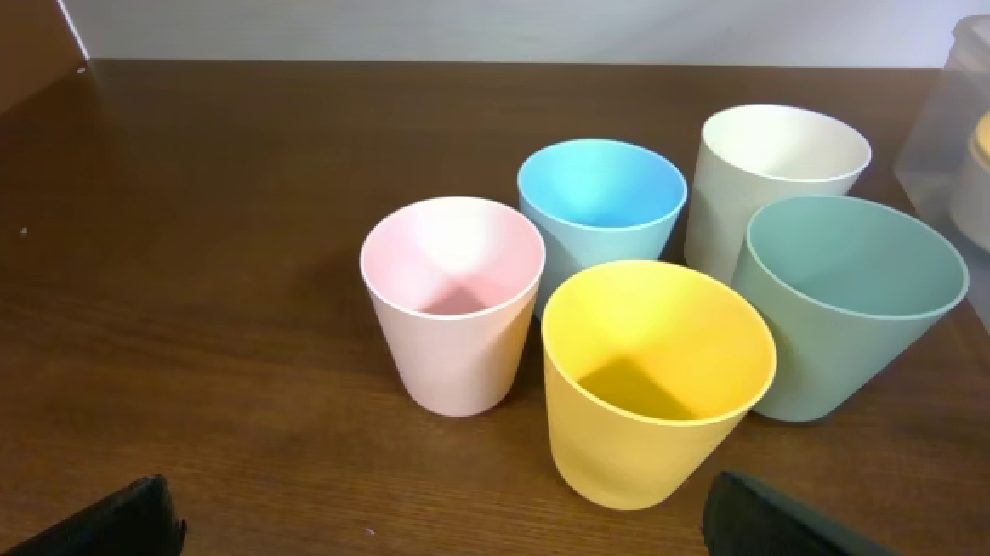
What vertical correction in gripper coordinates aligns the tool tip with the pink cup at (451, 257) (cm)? 2.4 centimetres down
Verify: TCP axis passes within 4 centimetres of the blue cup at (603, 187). no
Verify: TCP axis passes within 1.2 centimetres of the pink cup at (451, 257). no
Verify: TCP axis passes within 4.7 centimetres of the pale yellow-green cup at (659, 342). no
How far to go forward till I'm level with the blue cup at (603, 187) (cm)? approximately 22.1 centimetres
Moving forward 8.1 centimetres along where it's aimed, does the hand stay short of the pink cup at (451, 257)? yes
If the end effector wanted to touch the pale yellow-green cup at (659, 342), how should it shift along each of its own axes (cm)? 8.9 centimetres right, 4.3 centimetres down, 13.1 centimetres forward
